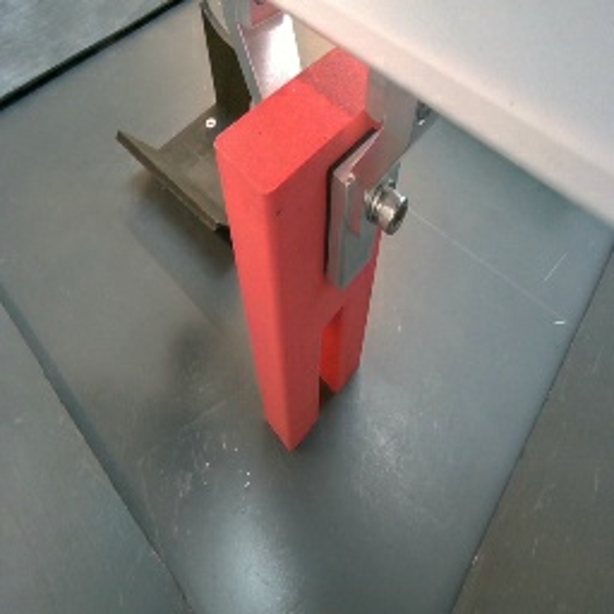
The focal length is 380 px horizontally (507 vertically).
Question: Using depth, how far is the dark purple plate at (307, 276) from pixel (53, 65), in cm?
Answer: Not in this picture

